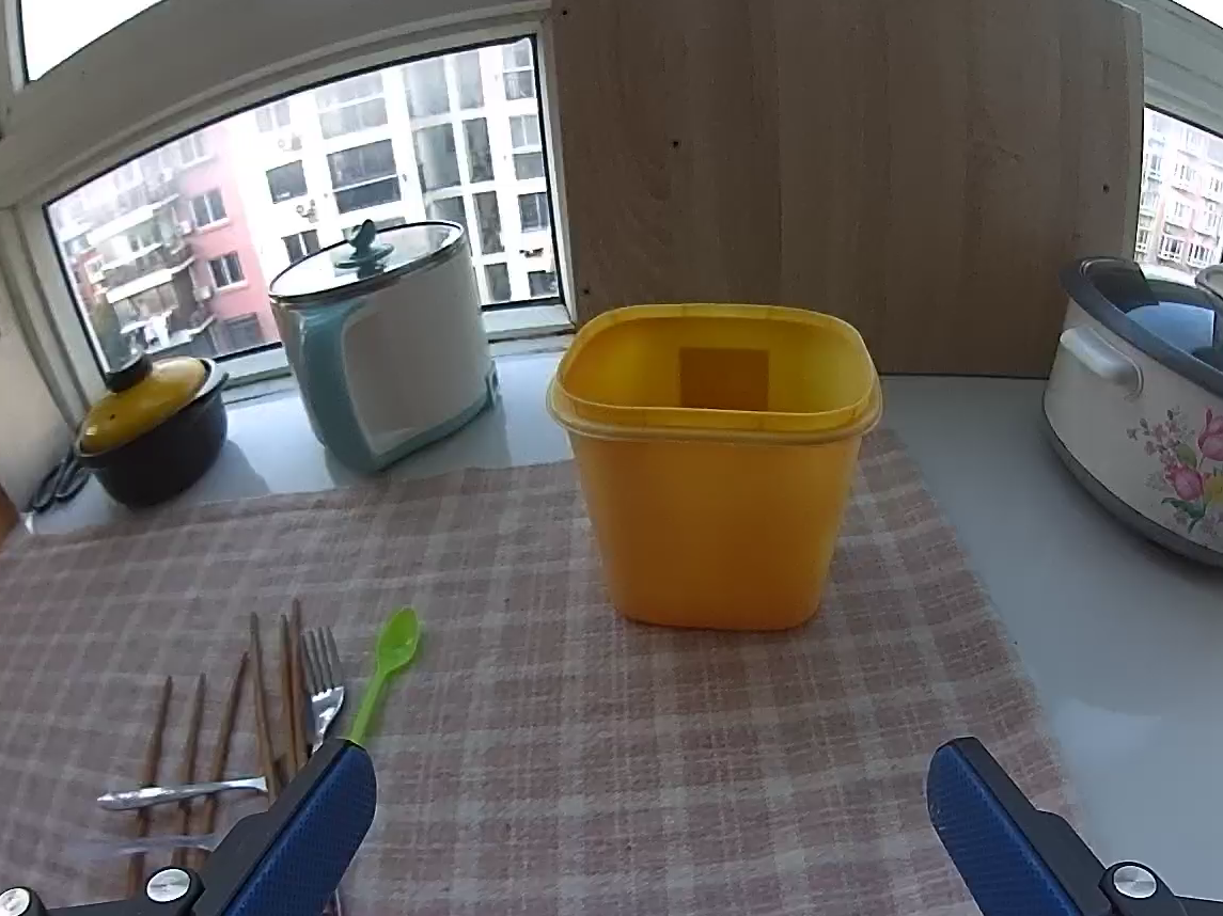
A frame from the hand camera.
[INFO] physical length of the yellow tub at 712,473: 17.3 centimetres.
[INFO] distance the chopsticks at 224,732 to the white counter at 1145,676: 53.7 centimetres.
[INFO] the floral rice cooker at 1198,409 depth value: 29.3 centimetres.
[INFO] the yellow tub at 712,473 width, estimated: 12.1 centimetres.
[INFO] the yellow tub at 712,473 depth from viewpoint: 26.8 centimetres.
